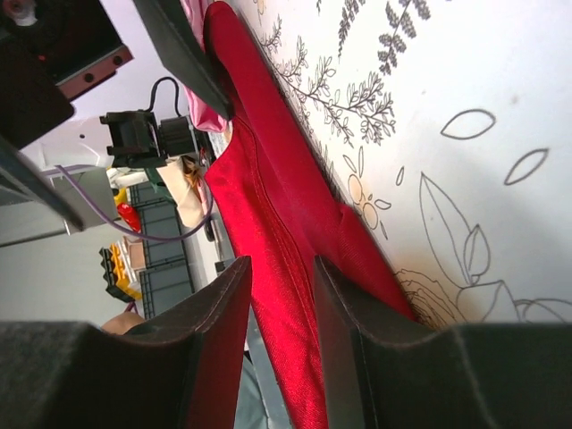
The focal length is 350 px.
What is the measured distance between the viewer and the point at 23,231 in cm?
274.6

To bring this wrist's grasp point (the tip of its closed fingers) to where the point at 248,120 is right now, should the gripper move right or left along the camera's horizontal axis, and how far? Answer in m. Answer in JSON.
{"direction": "left", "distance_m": 0.020}

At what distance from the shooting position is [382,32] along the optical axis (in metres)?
0.079

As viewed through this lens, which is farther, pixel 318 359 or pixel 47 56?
pixel 47 56

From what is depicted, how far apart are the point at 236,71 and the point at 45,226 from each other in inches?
128.12

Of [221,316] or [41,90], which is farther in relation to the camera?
[41,90]

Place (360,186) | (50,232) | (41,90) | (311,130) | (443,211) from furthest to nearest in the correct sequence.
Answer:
(50,232) > (41,90) > (311,130) > (360,186) > (443,211)

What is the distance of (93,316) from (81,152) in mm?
2475

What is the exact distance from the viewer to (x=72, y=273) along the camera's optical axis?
8.708 feet

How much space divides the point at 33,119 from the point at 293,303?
0.575ft

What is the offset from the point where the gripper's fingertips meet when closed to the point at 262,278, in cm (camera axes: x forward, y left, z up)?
(5.5, 1.3, -1.6)

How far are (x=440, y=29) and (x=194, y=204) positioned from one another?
40.12 inches

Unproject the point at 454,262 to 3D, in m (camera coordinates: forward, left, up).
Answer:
(0.075, -0.036, -0.009)

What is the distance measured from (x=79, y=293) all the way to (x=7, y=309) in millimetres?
469

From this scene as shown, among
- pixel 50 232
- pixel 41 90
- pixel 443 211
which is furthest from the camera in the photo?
pixel 50 232

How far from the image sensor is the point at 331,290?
0.104 m

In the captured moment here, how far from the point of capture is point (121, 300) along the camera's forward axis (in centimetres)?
261.3

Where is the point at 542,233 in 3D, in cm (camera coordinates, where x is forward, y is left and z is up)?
(5.4, -4.0, -0.2)

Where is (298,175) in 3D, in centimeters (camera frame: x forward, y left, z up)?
(13.5, -0.5, 1.6)

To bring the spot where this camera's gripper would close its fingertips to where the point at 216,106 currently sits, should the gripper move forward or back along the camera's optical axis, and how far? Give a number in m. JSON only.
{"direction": "forward", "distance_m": 0.039}

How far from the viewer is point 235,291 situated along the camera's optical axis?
103mm

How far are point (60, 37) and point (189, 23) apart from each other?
79mm

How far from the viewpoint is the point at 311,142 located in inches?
5.38

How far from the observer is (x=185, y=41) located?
17.0cm

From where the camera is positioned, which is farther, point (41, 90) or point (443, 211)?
point (41, 90)

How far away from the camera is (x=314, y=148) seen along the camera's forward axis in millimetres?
136

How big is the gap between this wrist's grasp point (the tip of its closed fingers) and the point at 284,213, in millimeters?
36
